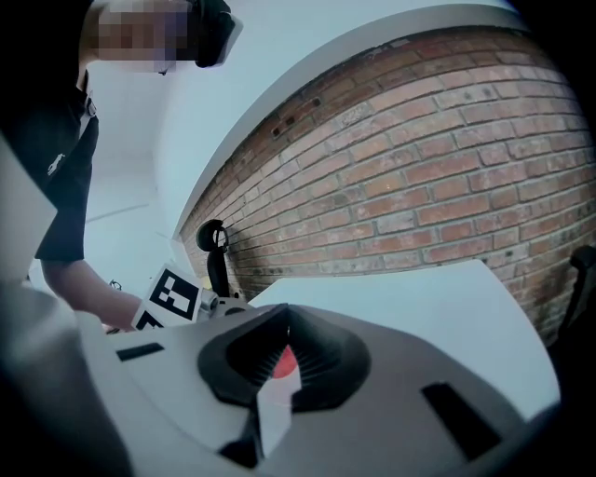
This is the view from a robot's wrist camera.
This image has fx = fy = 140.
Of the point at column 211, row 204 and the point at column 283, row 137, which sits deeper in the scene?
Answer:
point at column 211, row 204
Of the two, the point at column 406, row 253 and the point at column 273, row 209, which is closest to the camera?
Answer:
point at column 406, row 253
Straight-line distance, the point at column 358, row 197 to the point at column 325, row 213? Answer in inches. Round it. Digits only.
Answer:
5
